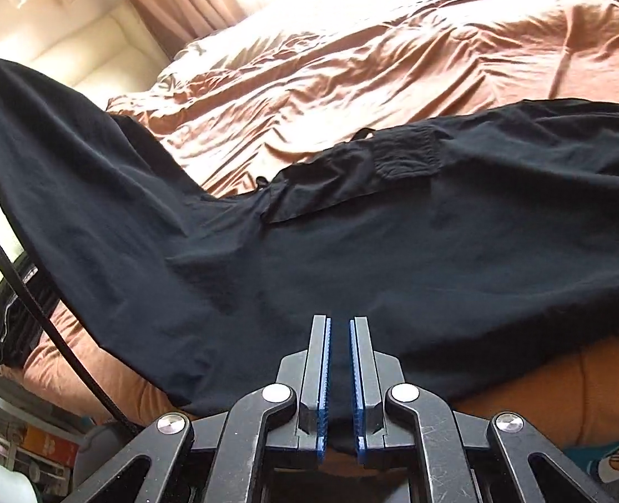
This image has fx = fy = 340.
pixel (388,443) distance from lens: 2.5 in
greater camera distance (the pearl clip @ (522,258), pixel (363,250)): not in this picture
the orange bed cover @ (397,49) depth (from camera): 22.4 in
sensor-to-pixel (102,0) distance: 45.1 in
